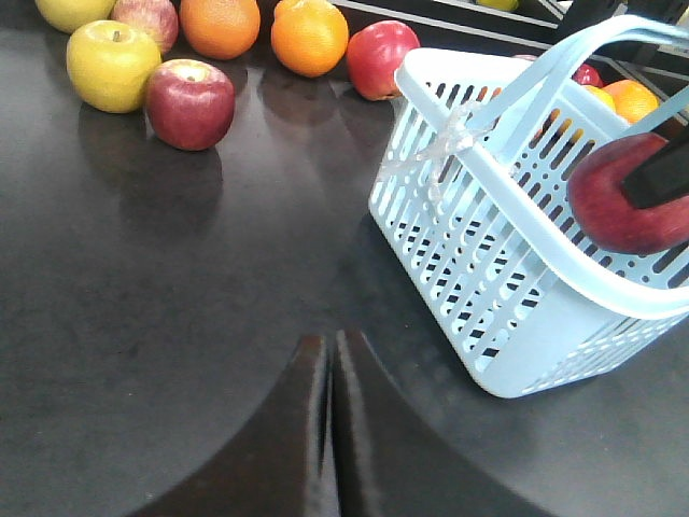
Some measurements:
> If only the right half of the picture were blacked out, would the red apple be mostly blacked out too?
no
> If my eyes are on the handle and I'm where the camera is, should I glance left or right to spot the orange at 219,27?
left
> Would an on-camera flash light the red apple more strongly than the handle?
no
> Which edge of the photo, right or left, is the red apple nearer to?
left
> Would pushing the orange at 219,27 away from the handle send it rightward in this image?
no
